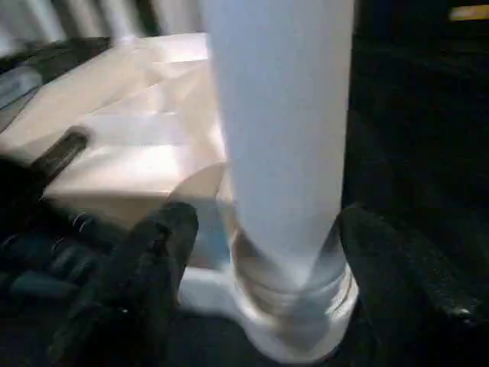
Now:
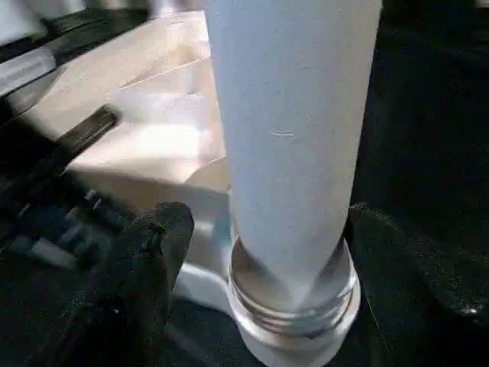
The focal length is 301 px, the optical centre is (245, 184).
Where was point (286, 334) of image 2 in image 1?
moved
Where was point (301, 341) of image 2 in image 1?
moved
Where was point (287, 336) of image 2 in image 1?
moved
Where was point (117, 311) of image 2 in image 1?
on the gripper
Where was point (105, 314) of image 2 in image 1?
on the gripper
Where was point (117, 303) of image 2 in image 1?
on the gripper
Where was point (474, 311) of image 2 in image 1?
on the gripper
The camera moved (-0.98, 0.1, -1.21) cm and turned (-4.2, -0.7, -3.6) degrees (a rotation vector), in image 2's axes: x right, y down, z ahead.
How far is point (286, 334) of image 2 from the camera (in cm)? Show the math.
Match in image 1: it moved, so can't triangulate
Depth by eye ~ 8.8 cm
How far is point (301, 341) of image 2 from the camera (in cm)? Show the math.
Match in image 1: it moved, so can't triangulate
Depth by eye ~ 8.9 cm
